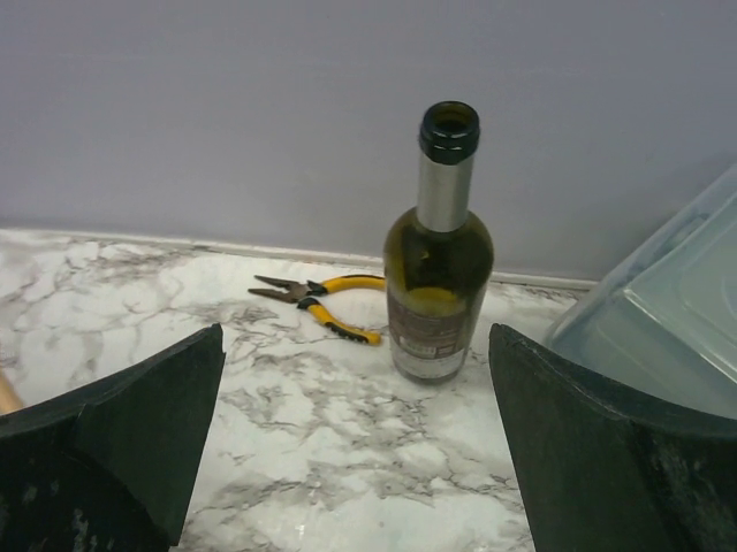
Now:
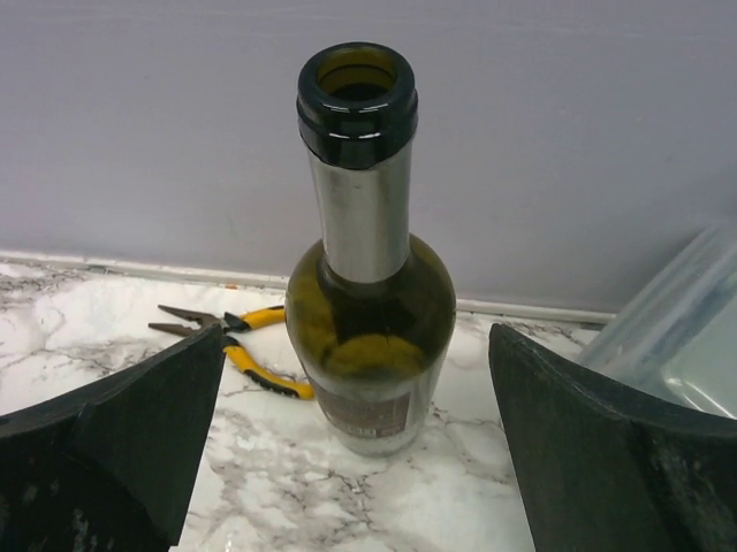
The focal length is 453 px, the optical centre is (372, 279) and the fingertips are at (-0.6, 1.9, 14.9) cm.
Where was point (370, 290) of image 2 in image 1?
[442, 237]
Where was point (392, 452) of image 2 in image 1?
[441, 379]
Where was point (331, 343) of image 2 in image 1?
[414, 275]
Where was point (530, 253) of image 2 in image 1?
[547, 232]
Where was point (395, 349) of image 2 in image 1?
[453, 285]
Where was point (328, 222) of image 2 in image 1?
[425, 194]
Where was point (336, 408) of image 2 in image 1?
[411, 327]
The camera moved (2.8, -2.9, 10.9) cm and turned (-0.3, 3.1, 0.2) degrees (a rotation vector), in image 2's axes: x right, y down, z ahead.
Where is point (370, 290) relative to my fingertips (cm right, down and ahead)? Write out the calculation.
In image 1: (442, 237)
Lens distortion: small
Without the rotation = (442, 237) rotated by (0.3, -3.1, -0.2) degrees = (417, 235)
Shift in y = 235 - 290 = -55 px
Pixels from centre = 235 - 279 = -44 px
Depth = (focal length · move down - pixels from centre · move ahead) / shift = (453 · (-2.9) - (-44) · 10.9) / (-55) = (-1313.7 - (-479.6)) / (-55) = -834.1 / (-55) = 15.2 cm
Right of the camera = (x - centre x) · depth / focal length = (370 - 372) · 15.2 / 453 = -0.1 cm
Down from the camera = (y - centre y) · depth / focal length = (290 - 279) · 15.2 / 453 = 0.4 cm
Offset = (right, down, depth) - fingertips = (-0.1, 0.4, 15.2) - (-0.6, 1.9, 14.9) = (0.5, -1.5, 0.3) cm
Would the fingertips close on that exact spot? maybe
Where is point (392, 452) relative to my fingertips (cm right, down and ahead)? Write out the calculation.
In image 1: (441, 379)
Lens distortion: small
Without the rotation = (441, 379) rotated by (0.3, -3.1, -0.2) degrees = (416, 376)
Shift in y = 376 - 452 = -76 px
Pixels from centre = 376 - 279 = 97 px
Depth = (focal length · move down - pixels from centre · move ahead) / shift = (453 · (-2.9) - 97 · 10.9) / (-76) = (-1313.7 - 1057.3) / (-76) = -2371 / (-76) = 31.2 cm
Right of the camera = (x - centre x) · depth / focal length = (392 - 372) · 31.2 / 453 = 1.4 cm
Down from the camera = (y - centre y) · depth / focal length = (452 - 279) · 31.2 / 453 = 11.9 cm
Offset = (right, down, depth) - fingertips = (1.4, 11.9, 31.2) - (-0.6, 1.9, 14.9) = (2.0, 10.0, 16.3) cm
Would the fingertips close on that exact spot? no
